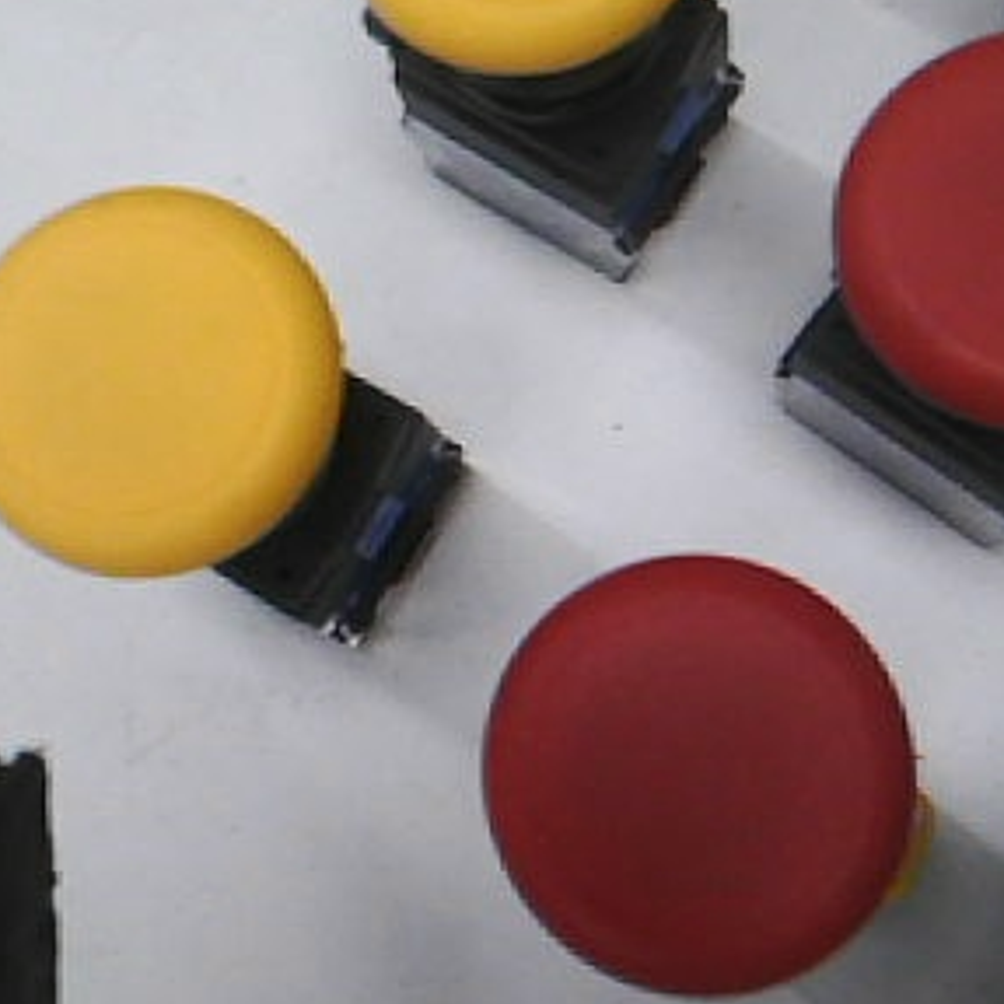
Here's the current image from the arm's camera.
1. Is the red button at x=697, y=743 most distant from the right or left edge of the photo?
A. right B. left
B
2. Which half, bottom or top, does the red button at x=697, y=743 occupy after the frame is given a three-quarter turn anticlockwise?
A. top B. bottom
B
